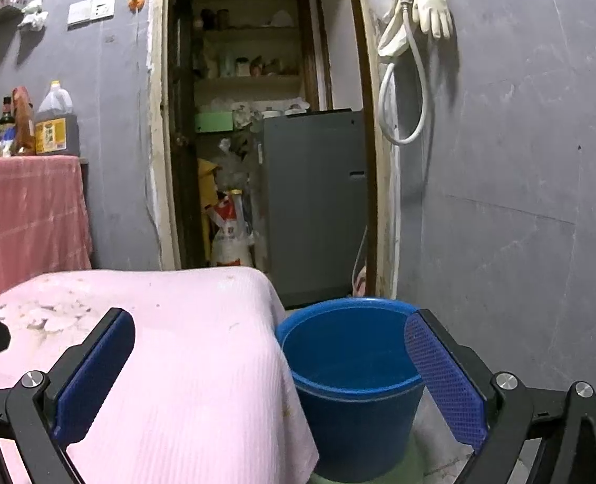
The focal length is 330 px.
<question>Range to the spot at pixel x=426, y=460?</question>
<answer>about 48.0 cm</answer>
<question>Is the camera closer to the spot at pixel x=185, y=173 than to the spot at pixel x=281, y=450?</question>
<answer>no</answer>
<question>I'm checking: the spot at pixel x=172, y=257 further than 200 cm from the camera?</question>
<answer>no</answer>
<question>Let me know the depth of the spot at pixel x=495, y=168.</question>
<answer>about 66.9 cm</answer>
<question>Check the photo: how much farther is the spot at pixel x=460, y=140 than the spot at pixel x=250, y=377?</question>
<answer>about 51.2 cm</answer>
